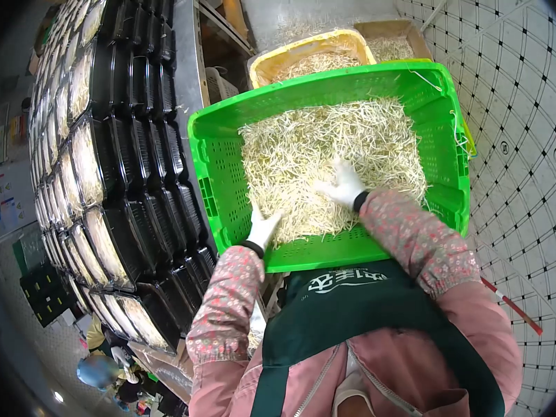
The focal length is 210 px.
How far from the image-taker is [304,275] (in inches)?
17.82

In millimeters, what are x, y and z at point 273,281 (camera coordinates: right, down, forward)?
(-24, 323, 906)

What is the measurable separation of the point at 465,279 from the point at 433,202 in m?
0.336

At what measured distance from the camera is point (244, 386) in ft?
0.603

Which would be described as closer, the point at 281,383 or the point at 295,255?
the point at 281,383

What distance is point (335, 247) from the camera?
19.46 inches

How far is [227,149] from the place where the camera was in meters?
0.548

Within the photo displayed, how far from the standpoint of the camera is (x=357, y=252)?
0.448 meters

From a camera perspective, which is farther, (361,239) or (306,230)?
(306,230)

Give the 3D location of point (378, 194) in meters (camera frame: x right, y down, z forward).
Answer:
(0.204, -0.028, 0.403)

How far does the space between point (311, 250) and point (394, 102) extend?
1.637ft

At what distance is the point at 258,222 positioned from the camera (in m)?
0.528

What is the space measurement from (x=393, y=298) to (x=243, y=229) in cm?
42.3

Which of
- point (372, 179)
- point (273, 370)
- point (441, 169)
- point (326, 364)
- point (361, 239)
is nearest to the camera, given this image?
point (326, 364)

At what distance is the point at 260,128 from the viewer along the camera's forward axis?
1.964 ft

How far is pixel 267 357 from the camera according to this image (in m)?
0.218

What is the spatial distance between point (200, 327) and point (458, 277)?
40.9 centimetres

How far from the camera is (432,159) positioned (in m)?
0.418

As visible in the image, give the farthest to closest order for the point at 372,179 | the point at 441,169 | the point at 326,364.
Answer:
the point at 372,179, the point at 441,169, the point at 326,364

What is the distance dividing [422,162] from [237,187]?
527mm

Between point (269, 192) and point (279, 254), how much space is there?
170 millimetres

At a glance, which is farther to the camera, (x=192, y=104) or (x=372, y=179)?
(x=372, y=179)

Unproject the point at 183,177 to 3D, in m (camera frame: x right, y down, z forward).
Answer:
(-0.270, -0.089, 0.566)
